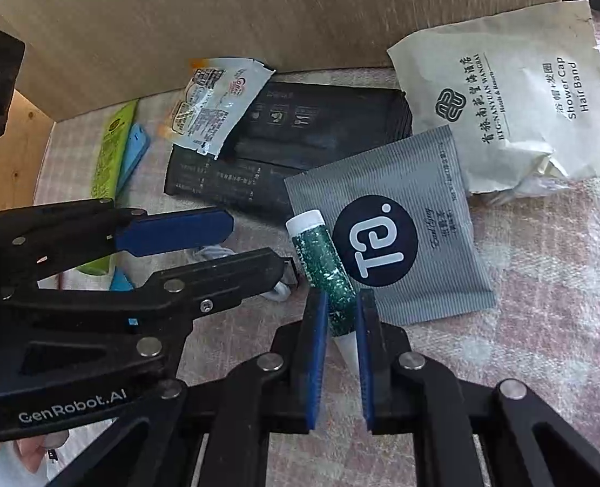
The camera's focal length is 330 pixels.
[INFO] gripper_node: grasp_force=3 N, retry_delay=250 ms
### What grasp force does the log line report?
3 N

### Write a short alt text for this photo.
Robot grippers among assorted packets on checked cloth

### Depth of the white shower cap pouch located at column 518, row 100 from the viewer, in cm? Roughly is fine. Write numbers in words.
Nine centimetres

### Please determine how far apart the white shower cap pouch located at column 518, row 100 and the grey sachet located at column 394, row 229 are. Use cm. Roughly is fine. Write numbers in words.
Seven centimetres

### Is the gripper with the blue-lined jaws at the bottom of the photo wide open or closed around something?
It is closed around a small glittery tube.

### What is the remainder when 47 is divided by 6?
The remainder is 5.

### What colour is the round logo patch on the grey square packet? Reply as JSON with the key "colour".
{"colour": "black"}

